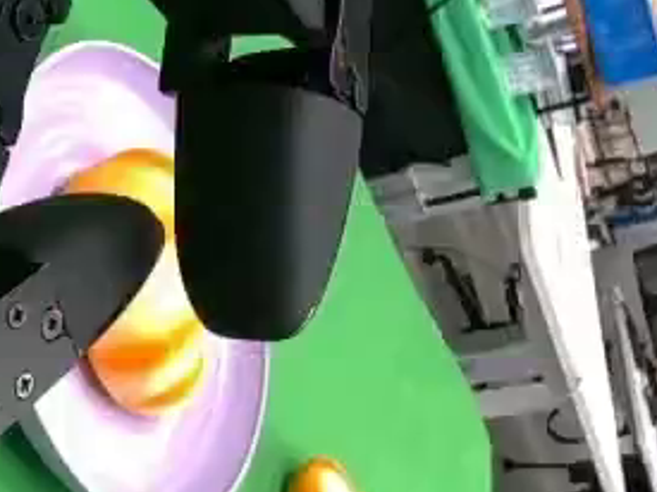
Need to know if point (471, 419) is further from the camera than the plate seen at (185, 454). Yes.
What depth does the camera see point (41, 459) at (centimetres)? 32.6 centimetres.
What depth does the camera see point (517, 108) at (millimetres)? 1066 millimetres.
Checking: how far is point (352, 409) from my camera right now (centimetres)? 61.8 centimetres.
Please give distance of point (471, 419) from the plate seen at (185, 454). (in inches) 21.0 inches.
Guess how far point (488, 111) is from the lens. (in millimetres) 1019 millimetres.
